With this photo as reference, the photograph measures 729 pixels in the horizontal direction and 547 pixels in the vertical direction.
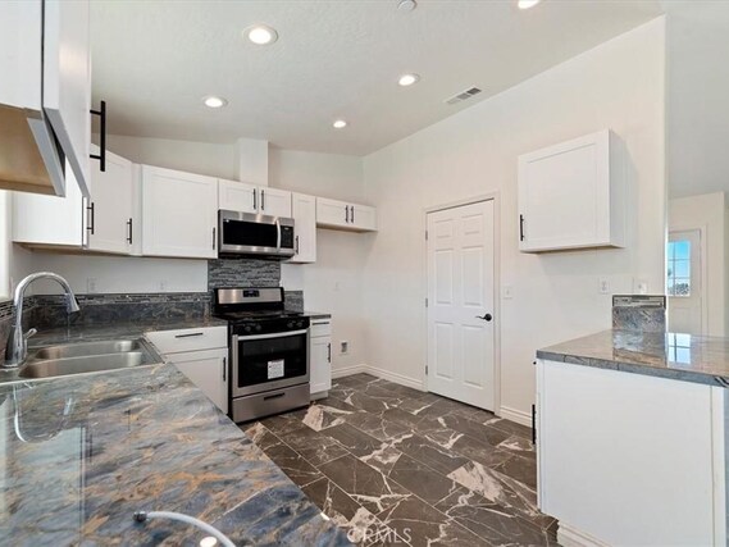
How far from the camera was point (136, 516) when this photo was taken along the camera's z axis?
50 cm

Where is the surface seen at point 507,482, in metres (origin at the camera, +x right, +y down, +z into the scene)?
(0.87, 1.27, 2.17)

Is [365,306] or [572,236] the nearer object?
[572,236]

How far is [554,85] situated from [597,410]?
2.49 metres

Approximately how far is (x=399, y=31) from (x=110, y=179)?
2367 mm

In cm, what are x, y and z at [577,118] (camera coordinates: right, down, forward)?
(160, -117, 271)

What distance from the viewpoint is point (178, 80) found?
8.57 feet

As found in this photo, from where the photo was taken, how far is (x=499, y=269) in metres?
3.21

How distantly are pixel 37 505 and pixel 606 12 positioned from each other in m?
3.25

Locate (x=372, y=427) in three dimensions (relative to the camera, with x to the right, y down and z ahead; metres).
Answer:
(0.06, 1.28, 2.96)

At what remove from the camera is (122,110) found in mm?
2956

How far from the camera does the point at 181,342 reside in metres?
2.75

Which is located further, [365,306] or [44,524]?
[365,306]

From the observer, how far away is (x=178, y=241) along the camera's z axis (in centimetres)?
311

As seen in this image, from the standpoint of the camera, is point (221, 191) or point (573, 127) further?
point (221, 191)

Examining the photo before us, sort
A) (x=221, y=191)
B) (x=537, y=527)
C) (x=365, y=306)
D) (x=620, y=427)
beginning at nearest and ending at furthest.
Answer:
(x=620, y=427)
(x=537, y=527)
(x=221, y=191)
(x=365, y=306)

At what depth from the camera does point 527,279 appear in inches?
118

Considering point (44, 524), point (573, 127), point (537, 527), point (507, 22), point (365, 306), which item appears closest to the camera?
point (44, 524)

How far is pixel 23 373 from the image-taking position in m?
1.43

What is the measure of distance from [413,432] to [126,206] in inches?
116

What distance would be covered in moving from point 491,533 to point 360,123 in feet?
11.3

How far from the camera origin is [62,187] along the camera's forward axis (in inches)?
27.3

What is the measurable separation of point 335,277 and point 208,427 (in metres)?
3.66
